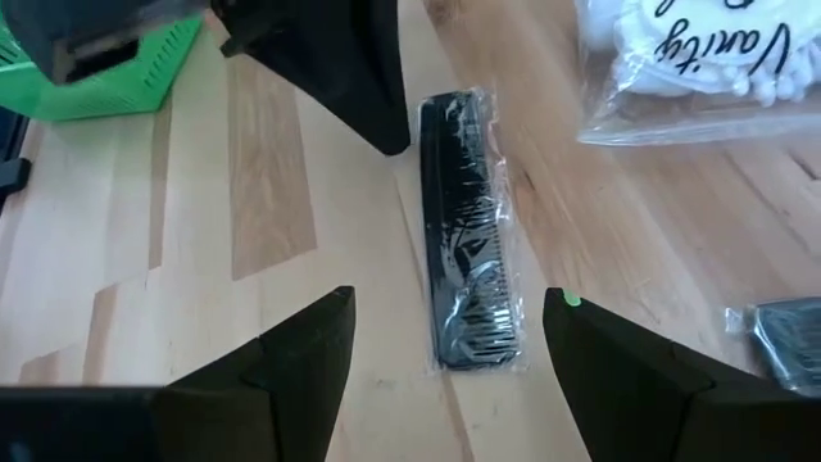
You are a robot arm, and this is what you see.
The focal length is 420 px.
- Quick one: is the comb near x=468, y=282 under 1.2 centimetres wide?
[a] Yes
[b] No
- b
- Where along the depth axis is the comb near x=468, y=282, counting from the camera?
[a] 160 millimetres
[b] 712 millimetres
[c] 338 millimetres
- a
